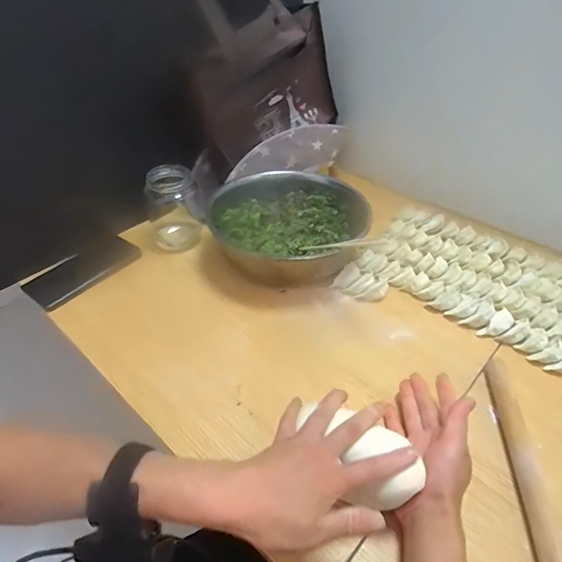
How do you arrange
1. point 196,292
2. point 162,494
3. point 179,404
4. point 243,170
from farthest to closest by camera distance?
point 243,170
point 196,292
point 179,404
point 162,494

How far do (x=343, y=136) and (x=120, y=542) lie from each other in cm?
69.3

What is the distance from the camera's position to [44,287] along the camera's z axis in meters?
0.640

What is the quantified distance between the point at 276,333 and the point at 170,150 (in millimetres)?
532

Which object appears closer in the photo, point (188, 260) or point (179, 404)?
point (179, 404)

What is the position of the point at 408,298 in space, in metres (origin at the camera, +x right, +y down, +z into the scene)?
(0.184, 0.026, 0.608)

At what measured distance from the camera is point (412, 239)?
695 mm

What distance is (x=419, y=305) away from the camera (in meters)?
0.598

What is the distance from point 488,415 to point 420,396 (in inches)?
3.27

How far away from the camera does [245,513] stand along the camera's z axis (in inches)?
12.08

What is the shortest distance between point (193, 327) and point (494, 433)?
1.261 feet

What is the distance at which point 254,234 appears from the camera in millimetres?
651

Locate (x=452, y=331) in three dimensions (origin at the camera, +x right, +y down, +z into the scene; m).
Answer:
(0.229, 0.068, 0.561)

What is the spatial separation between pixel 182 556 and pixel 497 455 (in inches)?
15.09

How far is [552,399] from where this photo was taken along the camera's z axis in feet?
1.573

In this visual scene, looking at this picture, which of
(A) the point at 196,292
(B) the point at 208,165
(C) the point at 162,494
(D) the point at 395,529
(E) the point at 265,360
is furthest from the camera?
(B) the point at 208,165

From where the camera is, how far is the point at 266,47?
2.094 ft

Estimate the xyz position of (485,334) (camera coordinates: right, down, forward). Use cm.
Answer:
(26.9, 7.0, 55.3)

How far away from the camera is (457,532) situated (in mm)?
333

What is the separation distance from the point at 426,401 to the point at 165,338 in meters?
0.333

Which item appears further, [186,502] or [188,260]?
[188,260]

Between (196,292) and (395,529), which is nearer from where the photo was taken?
(395,529)

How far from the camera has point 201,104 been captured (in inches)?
26.90
